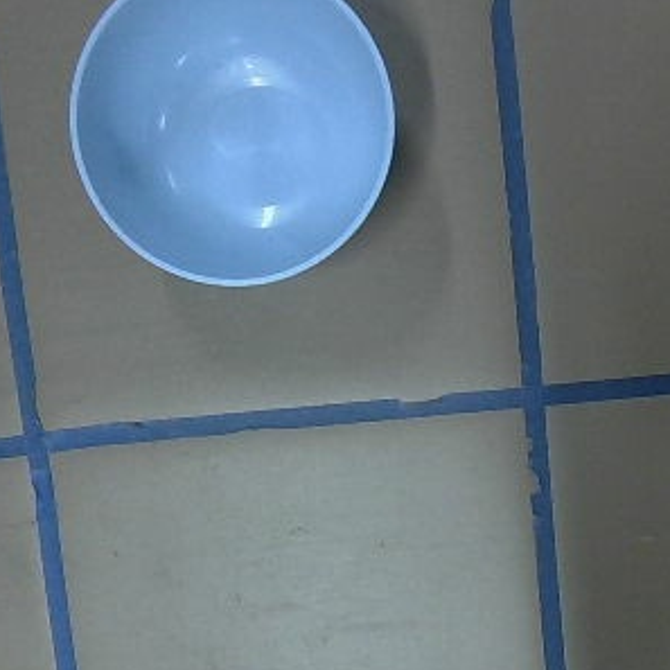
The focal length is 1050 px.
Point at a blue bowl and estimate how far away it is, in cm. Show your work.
Pixel: (231, 84)
Endpoints: (71, 119), (393, 119)
Span in the image = 393 - 71 = 322 px
Real span ≈ 13.4 cm
Distance = focal length · real span / span in the image = 1050 · 13.4 / 322 = 43.7 cm
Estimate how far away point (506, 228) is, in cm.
49.2
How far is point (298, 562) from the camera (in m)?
0.513
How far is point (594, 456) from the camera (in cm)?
50.4
